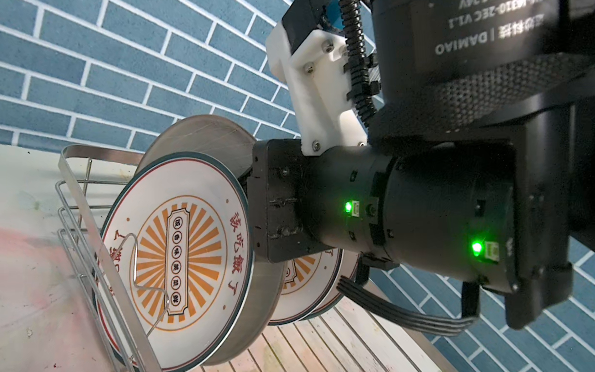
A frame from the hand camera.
Question: How far is pixel (102, 76) from me, looking through this camera (inches)? Return JSON.
Answer: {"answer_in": 18.6}

Question: What distance is pixel (448, 367) from the camera at (inches)? Return JSON.
Answer: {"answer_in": 23.9}

Question: Pixel (470, 10) — depth (inches)? Return JSON.
Answer: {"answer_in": 3.8}

Question: Is pixel (19, 322) nearer to the point the photo was taken from than pixel (476, 32)? Return JSON.
Answer: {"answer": false}

Question: What distance separates pixel (222, 148) from the camera (inches)? Return JSON.
Answer: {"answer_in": 11.6}

